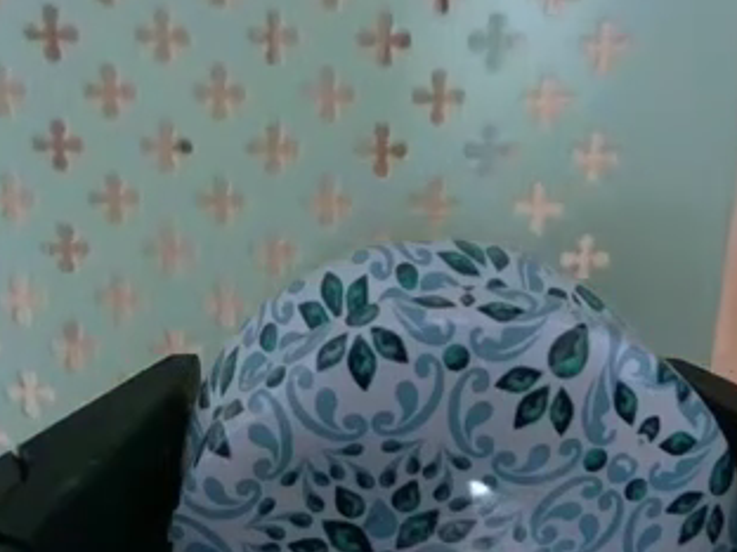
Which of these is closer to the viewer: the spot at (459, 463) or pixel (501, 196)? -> the spot at (459, 463)
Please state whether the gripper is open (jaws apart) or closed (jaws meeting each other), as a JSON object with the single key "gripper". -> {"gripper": "open"}
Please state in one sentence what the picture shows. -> The picture shows a rounded, glossy white object with a blue and green floral pattern between two dark gripper fingers, in front of a pale green surface with cross-shaped openings.
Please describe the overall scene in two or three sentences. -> A glossy, rounded object decorated with blue scrolls and dark green leaf shapes on white occupies the lower part of the view, with a black gripper finger on either side. Behind it is a pale mint-green surface patterned with rows of cross-shaped openings, many of which appear tan or pinkish. The image is somewhat blurry, and a bright reflection is visible on the patterned object.
